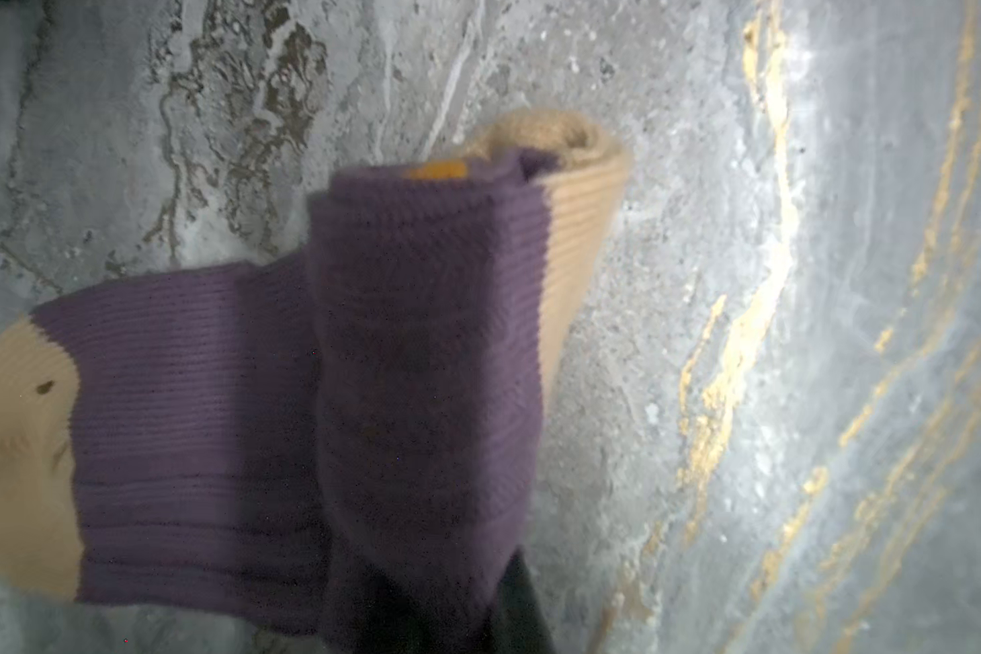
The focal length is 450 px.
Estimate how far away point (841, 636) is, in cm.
9.2
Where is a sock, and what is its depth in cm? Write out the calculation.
Pixel: (119, 462)
Edge pixels: (109, 282), (129, 602)
Apparent span = sqrt((129 - 109)^2 + (602 - 282)^2) = 321 px
Physical span ≈ 8.2 cm
Distance = focal length * physical span / apparent span = 450 * 8.2 / 321 = 11.5 cm
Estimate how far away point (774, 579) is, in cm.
9.4
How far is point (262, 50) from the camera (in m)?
0.11
